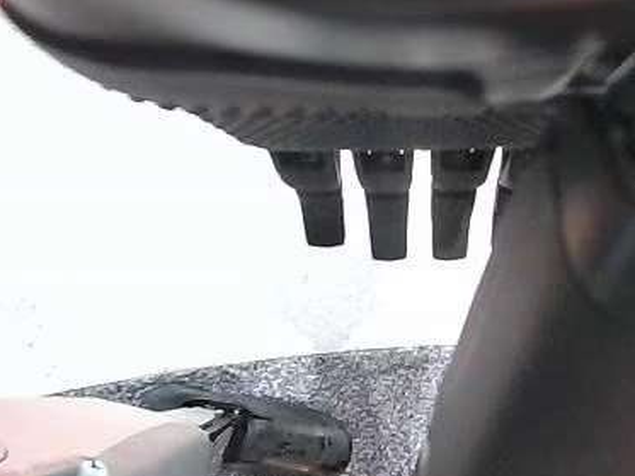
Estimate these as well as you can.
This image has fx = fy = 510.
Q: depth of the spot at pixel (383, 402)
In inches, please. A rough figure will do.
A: I'd estimate 21 inches.
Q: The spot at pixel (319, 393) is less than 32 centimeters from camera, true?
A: nope
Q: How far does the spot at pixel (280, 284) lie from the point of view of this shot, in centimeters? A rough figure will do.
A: 56 centimeters from the camera.
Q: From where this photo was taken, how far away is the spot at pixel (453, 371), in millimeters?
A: I'd say 67 millimeters.
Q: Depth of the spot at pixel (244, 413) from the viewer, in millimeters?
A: Estimated at 481 millimeters.
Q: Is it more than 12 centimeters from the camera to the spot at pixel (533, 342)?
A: nope
